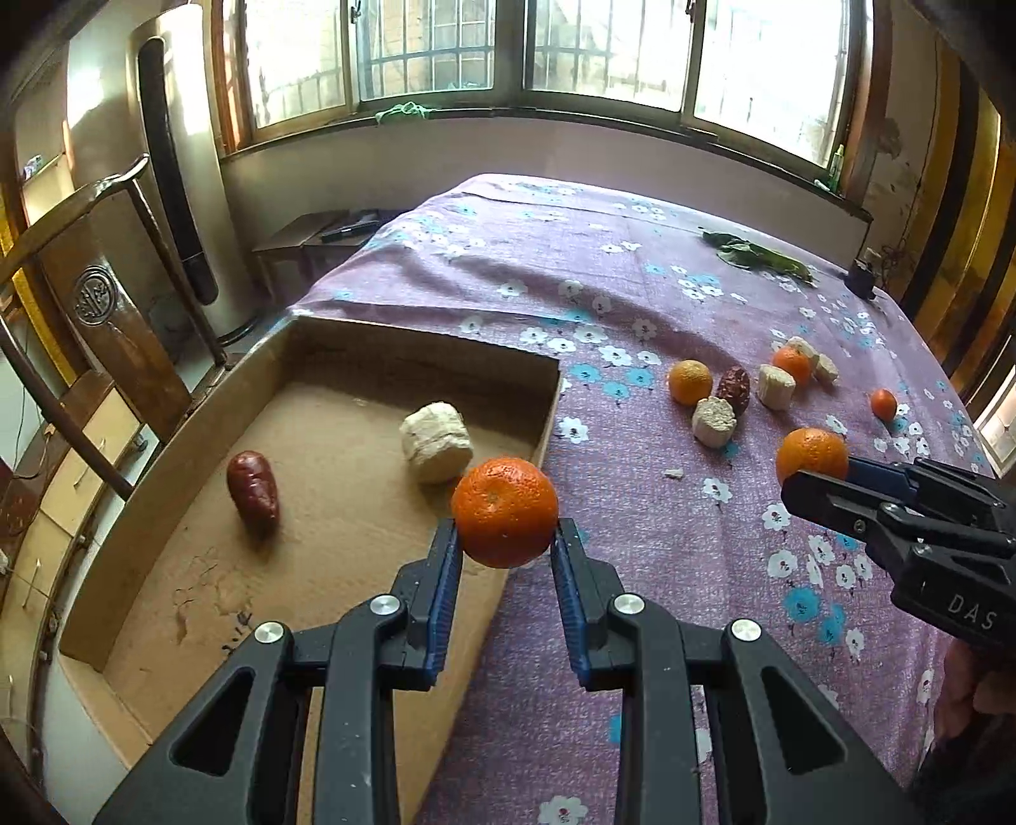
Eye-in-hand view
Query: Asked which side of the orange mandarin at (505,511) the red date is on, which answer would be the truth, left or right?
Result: Left
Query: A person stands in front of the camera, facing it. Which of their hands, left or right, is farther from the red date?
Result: Left
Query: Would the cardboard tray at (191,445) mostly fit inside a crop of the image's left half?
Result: Yes
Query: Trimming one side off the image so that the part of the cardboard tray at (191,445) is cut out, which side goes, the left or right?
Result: Left
